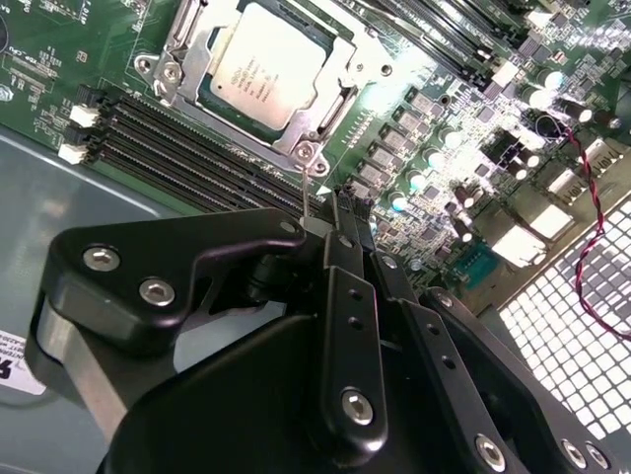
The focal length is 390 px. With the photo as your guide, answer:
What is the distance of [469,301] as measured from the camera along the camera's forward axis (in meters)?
0.227

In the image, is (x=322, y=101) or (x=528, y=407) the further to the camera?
(x=322, y=101)

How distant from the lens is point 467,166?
203 millimetres

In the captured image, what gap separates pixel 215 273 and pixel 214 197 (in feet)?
0.396

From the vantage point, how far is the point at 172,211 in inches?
8.36

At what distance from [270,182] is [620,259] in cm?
16.2

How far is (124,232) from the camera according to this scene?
0.081m

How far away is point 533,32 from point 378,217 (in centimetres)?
10.9

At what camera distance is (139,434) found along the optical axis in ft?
0.175

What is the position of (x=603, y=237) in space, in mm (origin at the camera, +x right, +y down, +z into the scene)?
(131, 2, 175)

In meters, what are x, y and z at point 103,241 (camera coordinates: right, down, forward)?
(-0.042, 0.001, 0.076)

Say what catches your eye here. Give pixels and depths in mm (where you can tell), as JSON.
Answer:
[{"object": "cpu cover", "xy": [337, 108], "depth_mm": 182}, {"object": "thin wire locking lever", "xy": [305, 193]}]

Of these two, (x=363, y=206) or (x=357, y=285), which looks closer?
(x=357, y=285)

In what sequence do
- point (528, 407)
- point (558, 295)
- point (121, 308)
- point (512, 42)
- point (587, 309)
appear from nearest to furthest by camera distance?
1. point (121, 308)
2. point (528, 407)
3. point (587, 309)
4. point (512, 42)
5. point (558, 295)

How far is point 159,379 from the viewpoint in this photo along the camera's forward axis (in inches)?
2.68

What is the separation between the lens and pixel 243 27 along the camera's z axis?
0.530 feet

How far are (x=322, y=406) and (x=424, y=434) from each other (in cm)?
2.4

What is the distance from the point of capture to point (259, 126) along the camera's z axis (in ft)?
0.616
